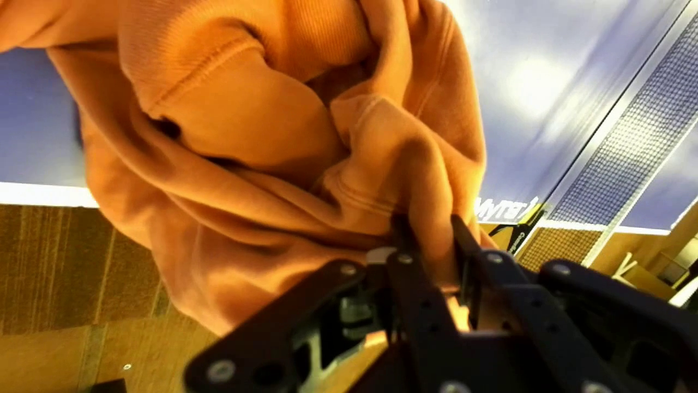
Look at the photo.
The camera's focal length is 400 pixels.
Operator: Depth of point 269,186 from the viewer in inches?
Robot: 6.8 in
Operator: Between point 532,312 and point 270,176, which is nearer the lens?
Robot: point 532,312
Operator: Which lies at a shorter distance from the camera: point 238,362 or point 571,119?
Robot: point 238,362
Operator: Give the 3D distance separating point 571,119 and point 238,362. (in inches)
Robot: 31.8 in
Operator: Tell me the distance between point 613,89 and point 78,311. (in inches)
Robot: 63.8 in
Operator: Given point 613,89 and point 78,311, return the one farther from the camera.
Robot: point 78,311
